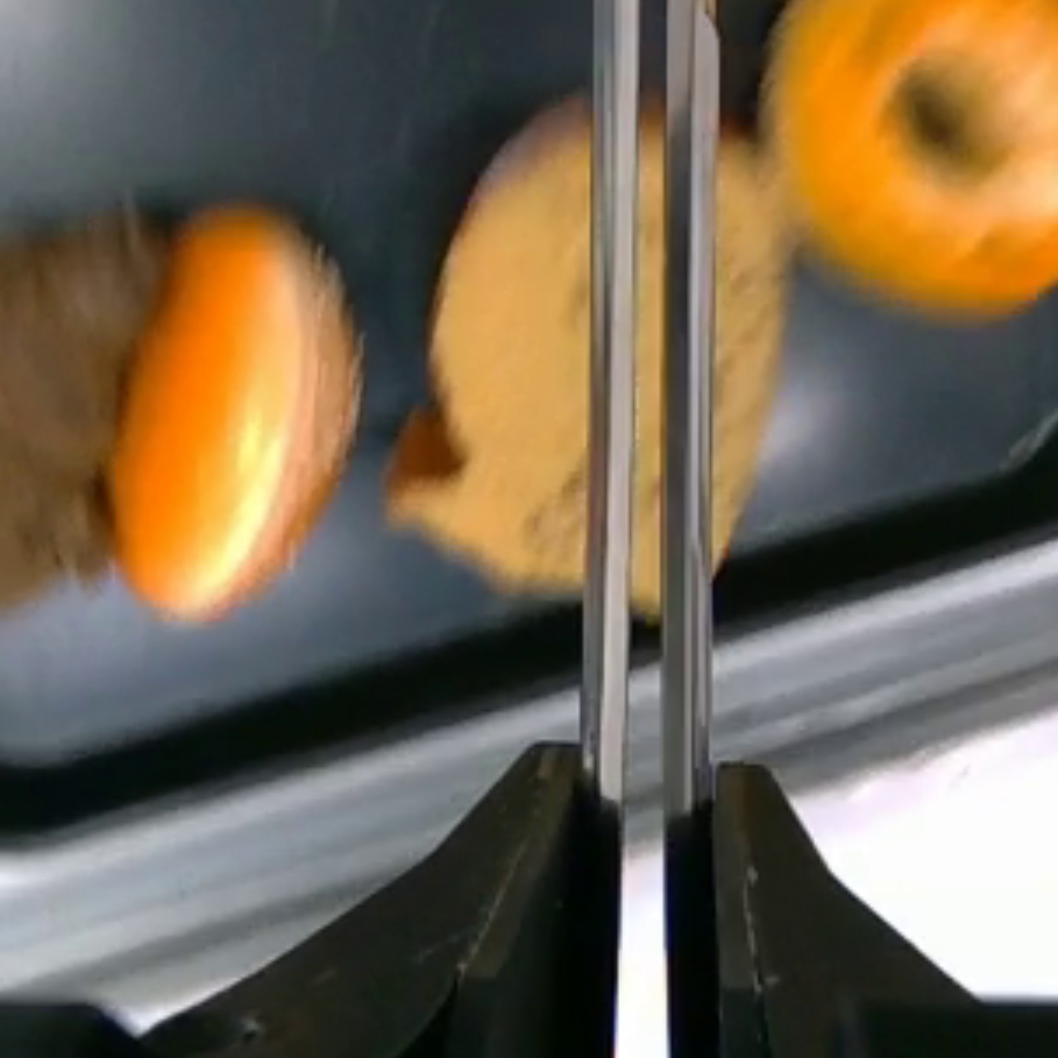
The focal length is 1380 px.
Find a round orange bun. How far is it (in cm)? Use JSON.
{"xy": [239, 406], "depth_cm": 27.1}
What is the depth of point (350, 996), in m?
0.082
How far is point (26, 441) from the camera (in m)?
0.259
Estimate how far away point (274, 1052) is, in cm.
6.9
